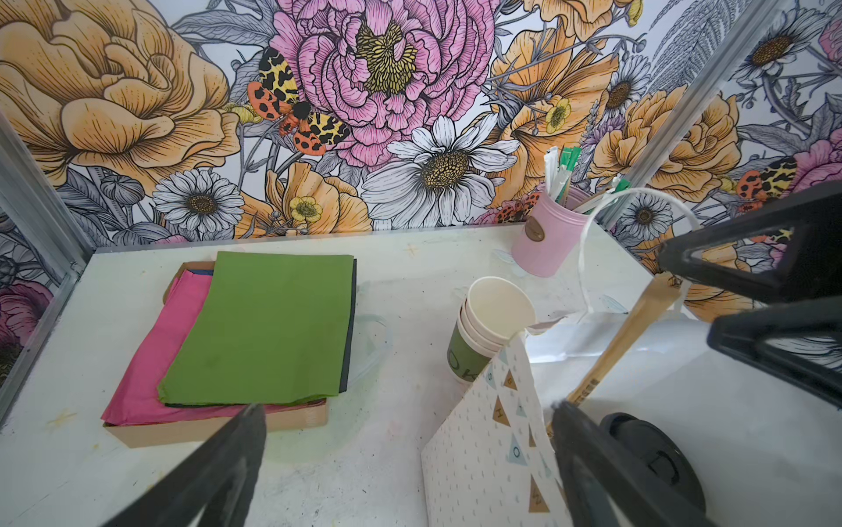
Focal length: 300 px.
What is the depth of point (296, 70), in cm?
42.6
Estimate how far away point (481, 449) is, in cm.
21.3
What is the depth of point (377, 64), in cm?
45.1
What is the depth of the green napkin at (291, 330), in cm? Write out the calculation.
True span ~ 19.4 cm
Endpoints: (193, 328), (347, 332)
Span in the image = sqrt((347 - 193)**2 + (332 - 328)**2) = 154 px
Distance = focal length * true span / span in the image = 300 * 19.4 / 154 = 37.8 cm
